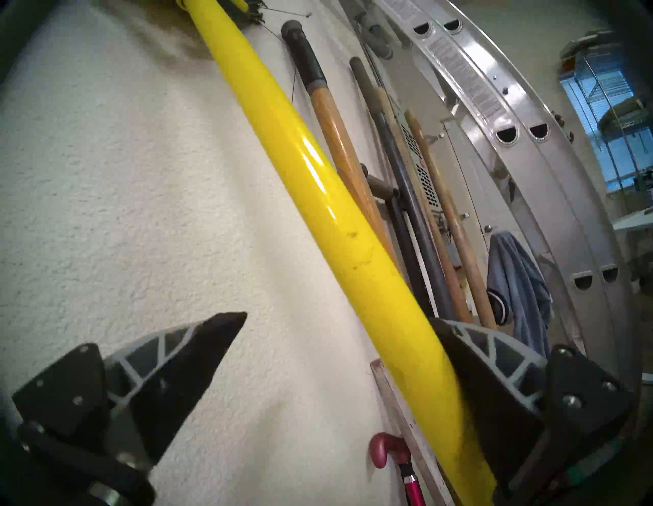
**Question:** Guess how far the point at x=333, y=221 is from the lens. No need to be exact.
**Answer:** 10 cm

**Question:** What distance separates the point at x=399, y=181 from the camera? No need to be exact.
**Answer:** 54 cm

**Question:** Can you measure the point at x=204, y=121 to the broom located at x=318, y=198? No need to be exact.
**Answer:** 20 cm

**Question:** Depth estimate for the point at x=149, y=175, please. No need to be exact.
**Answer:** 17 cm

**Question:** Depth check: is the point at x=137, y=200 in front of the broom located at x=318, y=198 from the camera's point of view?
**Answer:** no

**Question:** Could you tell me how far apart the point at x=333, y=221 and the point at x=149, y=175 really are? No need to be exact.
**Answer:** 16 cm

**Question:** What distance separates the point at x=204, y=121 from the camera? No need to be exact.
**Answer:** 22 cm

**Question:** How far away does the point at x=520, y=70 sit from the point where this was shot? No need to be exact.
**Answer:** 201 cm

